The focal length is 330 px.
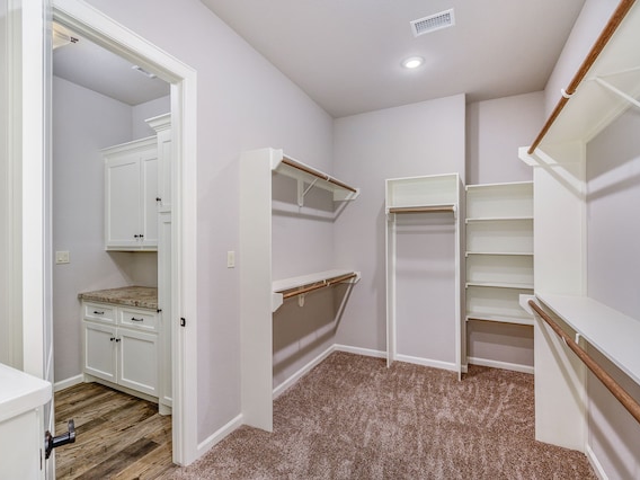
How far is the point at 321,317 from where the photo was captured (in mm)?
3646

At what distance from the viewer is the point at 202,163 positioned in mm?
2041

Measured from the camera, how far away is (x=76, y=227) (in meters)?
3.09

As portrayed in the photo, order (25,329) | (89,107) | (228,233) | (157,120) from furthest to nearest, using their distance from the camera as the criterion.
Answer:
(89,107) → (157,120) → (228,233) → (25,329)

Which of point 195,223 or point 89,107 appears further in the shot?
point 89,107

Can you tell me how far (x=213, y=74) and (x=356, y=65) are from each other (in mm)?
1305

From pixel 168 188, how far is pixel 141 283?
1426mm

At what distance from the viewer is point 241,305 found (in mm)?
2364

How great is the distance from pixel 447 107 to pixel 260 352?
9.75 ft

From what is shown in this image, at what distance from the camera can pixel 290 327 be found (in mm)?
3029

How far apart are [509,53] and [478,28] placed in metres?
0.49

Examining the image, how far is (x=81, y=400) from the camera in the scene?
272 cm

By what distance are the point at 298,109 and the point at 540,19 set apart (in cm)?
196

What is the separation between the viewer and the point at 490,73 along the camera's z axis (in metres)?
2.97

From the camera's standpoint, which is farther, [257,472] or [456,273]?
[456,273]

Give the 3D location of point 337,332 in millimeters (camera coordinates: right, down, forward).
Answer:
(202, 1114, 3957)

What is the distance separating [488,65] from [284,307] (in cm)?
272

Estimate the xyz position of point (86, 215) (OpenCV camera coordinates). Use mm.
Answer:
(-2324, -241, 3186)

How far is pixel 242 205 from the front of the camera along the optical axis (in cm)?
236

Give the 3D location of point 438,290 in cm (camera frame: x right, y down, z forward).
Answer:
(124, 53, 350)

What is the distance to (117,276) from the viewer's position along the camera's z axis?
341cm

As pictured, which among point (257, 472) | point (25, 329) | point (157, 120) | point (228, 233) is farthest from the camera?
point (157, 120)

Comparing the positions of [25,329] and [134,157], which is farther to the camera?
[134,157]
